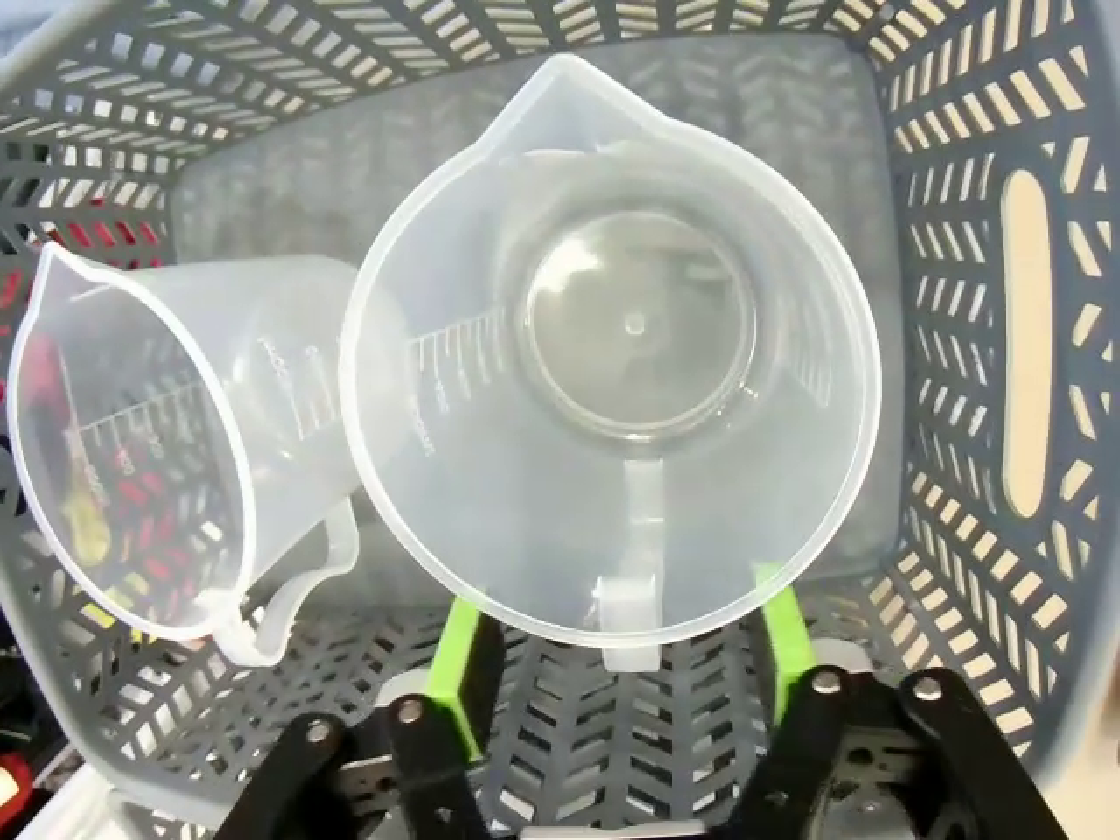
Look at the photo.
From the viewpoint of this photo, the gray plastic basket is 5.3 inches away.
